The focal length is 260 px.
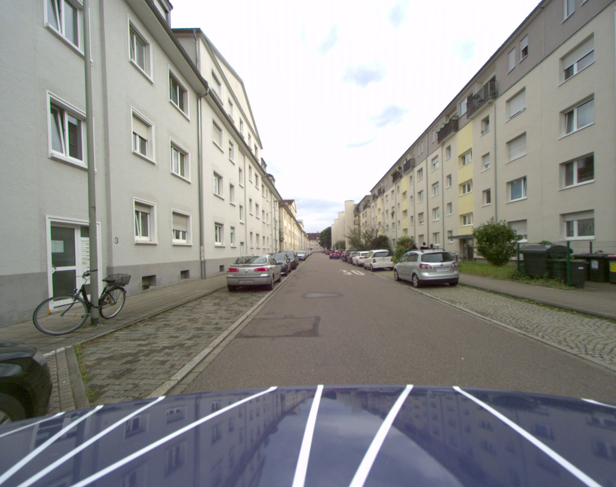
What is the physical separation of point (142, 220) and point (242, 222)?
488 inches

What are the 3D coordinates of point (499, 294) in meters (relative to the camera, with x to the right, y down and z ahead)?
(6.55, 1.75, 8.63)

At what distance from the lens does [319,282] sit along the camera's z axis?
13847 mm

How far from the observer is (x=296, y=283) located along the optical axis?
13443 millimetres

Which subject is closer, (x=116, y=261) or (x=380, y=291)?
(x=116, y=261)

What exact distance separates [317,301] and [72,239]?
23.0 ft

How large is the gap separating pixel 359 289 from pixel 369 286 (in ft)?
3.22

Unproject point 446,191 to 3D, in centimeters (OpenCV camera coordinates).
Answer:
(1392, -520, 2595)

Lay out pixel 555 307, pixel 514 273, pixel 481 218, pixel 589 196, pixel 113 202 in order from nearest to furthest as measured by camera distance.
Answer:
pixel 555 307 → pixel 113 202 → pixel 514 273 → pixel 589 196 → pixel 481 218

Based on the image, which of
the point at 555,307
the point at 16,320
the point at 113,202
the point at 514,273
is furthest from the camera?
the point at 514,273

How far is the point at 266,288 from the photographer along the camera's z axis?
10.2 metres

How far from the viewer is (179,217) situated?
12714 mm

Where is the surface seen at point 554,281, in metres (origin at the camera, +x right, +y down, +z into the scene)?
(8.73, 1.35, 8.87)

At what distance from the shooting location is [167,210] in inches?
451

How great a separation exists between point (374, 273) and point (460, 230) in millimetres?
11066

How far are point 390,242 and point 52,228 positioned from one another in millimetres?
44903

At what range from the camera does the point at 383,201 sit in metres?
52.0

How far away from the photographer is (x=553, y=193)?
14.0 m

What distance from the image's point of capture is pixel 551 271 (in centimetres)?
903

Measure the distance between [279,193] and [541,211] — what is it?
3155 centimetres

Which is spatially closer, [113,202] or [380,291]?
[113,202]

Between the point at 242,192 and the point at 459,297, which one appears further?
the point at 242,192

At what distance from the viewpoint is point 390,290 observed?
10928 millimetres
